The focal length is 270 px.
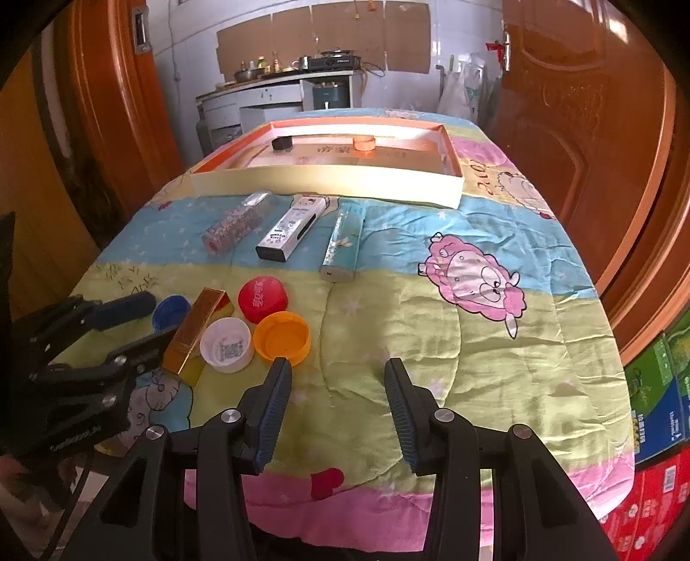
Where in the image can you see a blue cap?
[170,312]

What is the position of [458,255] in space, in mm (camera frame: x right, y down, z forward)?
(87, -30, 182)

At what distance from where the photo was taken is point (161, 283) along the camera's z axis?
0.19 metres

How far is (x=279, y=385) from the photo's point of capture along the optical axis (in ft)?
0.32

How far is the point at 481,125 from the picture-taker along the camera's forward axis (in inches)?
48.50

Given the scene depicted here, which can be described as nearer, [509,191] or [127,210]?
[509,191]

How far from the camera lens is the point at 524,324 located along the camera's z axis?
0.14 m

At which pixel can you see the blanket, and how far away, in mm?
(431, 328), 144 mm

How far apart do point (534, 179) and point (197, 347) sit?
2.982ft

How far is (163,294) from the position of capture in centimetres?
17.9

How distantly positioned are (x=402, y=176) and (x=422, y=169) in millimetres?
86

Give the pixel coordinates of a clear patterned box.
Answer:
(237, 222)

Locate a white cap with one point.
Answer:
(227,344)

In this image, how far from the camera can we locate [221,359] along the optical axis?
133 mm

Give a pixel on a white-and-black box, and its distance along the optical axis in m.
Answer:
(291, 229), 0.197 m

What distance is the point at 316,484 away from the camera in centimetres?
9.5

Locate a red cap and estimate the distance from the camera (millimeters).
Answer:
(262, 299), 151 millimeters

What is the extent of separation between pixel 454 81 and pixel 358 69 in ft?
2.17

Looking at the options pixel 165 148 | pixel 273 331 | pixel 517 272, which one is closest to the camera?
pixel 273 331

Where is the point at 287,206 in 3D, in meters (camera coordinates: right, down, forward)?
(-0.049, -0.084, 0.238)

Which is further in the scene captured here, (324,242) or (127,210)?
(127,210)

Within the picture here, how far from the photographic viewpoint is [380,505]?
8.7 centimetres

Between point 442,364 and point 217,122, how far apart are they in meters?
2.24
